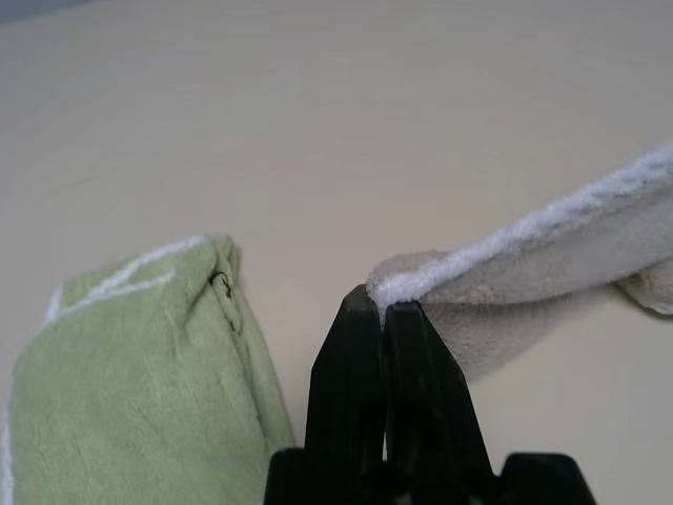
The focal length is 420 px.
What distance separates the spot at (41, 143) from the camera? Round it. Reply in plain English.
From the viewpoint of this photo, the spot at (41, 143) is 46 cm away.
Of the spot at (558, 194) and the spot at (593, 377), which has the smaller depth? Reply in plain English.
Between the spot at (558, 194) and the spot at (593, 377), the one closer to the camera is the spot at (593, 377).
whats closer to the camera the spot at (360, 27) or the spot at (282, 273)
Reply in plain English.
In the comparison between the spot at (360, 27) and the spot at (282, 273), the closer to the camera is the spot at (282, 273).
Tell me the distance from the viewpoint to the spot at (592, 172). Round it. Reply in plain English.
The range from the camera to the spot at (592, 172) is 33 cm.
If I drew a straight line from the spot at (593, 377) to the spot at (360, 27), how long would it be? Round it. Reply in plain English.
A straight line from the spot at (593, 377) to the spot at (360, 27) would be 50 cm long.
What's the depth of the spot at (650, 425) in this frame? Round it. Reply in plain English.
The estimated depth of the spot at (650, 425) from the camera is 21 cm.
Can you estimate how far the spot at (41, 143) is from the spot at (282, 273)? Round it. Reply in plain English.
As the crow flies, the spot at (282, 273) to the spot at (41, 143) is 36 cm.
